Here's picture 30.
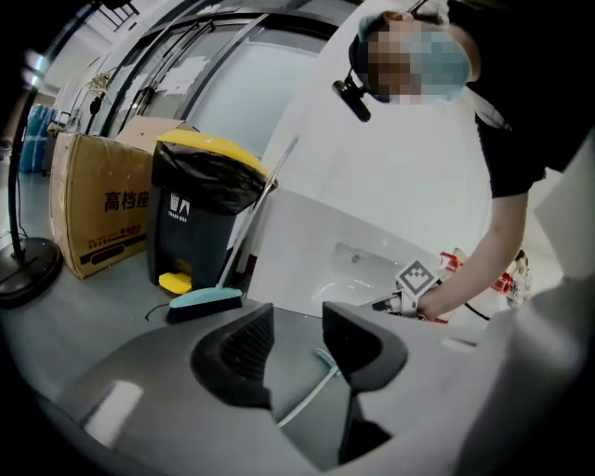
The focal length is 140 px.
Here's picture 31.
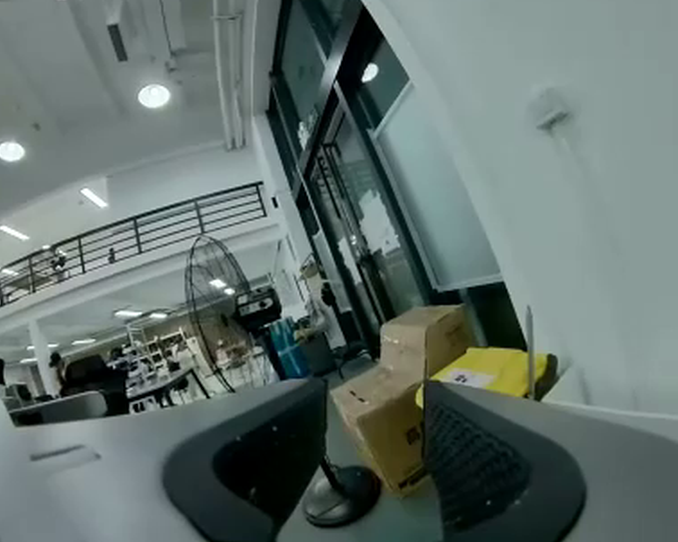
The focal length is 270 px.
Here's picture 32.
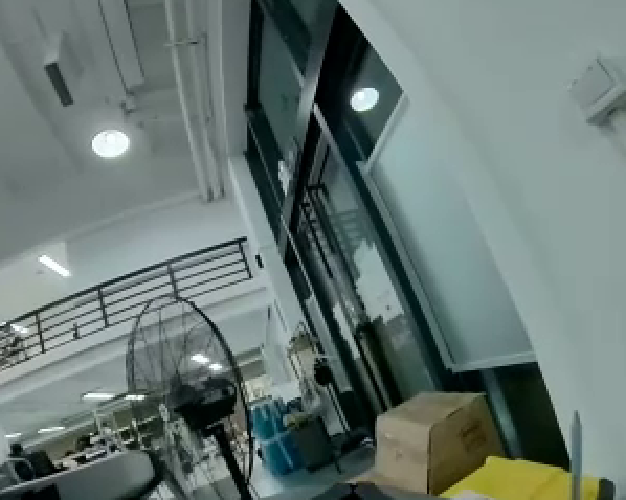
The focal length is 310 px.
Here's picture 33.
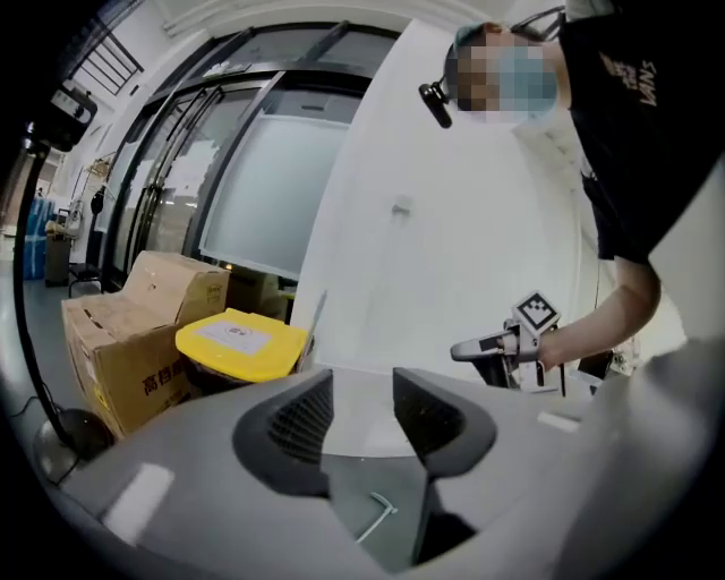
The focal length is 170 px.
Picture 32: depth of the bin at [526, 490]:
468 millimetres.
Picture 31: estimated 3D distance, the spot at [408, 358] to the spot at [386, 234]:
1127 millimetres.
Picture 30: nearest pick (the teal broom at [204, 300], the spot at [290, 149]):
The teal broom at [204, 300].
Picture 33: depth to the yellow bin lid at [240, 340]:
433 millimetres.
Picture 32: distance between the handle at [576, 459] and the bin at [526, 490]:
205 millimetres.
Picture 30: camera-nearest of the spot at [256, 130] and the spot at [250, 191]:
The spot at [250, 191].
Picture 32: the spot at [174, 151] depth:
5471 millimetres.
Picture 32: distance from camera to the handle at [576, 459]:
356 millimetres.
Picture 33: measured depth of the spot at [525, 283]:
931 millimetres.
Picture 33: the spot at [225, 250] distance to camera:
1018 millimetres.
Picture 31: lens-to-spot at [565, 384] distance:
625 millimetres.
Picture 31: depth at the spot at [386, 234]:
2172 millimetres.
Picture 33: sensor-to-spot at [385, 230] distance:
782 millimetres.
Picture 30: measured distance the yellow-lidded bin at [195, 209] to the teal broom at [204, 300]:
288 millimetres.
